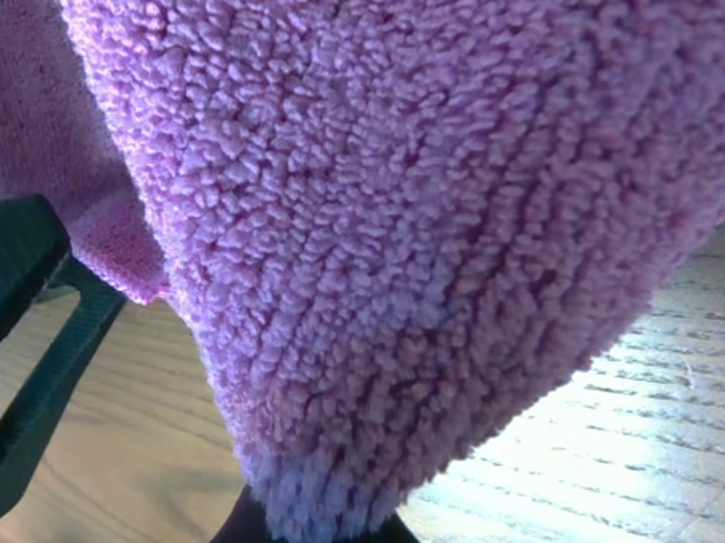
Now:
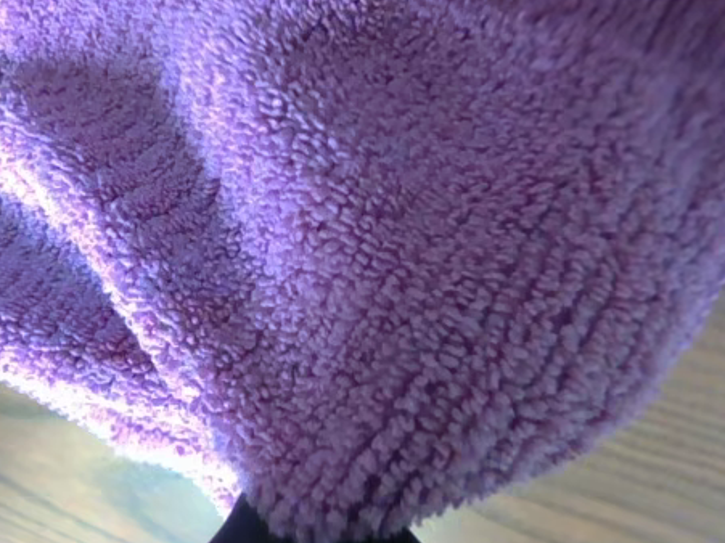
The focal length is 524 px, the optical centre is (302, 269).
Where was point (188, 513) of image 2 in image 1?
out of view
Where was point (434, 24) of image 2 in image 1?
out of view
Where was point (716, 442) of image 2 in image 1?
out of view
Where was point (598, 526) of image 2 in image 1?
out of view
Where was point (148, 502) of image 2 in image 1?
out of view
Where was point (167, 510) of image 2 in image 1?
out of view
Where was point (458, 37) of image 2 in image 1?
out of view
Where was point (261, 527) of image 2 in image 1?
on the gripper
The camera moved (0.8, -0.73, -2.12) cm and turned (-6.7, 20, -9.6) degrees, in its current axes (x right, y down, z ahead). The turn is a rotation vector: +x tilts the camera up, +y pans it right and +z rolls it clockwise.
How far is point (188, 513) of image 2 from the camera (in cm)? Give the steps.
Same point in image 1: out of view, so can't triangulate
Depth ~ 19.9 cm
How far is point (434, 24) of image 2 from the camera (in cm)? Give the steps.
Same point in image 1: out of view, so can't triangulate
Depth ~ 9.4 cm
